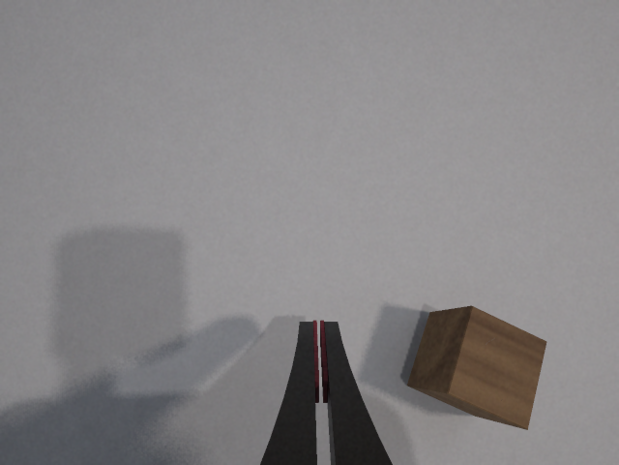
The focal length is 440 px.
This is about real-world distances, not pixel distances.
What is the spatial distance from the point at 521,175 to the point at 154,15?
17.6 centimetres

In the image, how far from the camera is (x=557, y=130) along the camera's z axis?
8.41 inches

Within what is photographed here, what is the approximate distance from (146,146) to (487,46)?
17.0cm

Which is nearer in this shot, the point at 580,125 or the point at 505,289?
the point at 505,289

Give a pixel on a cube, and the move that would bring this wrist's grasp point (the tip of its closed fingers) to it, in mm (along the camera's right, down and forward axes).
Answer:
[479, 365], offset (53, 13, 6)

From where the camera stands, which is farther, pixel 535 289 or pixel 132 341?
pixel 535 289

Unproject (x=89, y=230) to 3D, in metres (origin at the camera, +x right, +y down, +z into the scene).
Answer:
(-0.078, -0.001, 0.154)

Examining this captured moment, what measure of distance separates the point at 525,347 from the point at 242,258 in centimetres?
10.4

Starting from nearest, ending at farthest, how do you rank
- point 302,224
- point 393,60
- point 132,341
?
1. point 132,341
2. point 302,224
3. point 393,60

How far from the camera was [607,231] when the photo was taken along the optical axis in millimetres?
205

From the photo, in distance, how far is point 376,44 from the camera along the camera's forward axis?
0.202m

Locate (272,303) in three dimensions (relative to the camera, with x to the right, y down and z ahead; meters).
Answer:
(-0.014, 0.026, 0.162)

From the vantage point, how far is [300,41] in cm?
19.3

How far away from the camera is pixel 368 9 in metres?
0.206

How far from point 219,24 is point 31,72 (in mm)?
75

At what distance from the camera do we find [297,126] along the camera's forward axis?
0.183 metres

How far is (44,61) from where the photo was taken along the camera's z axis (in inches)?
6.52

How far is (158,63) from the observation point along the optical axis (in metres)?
0.176
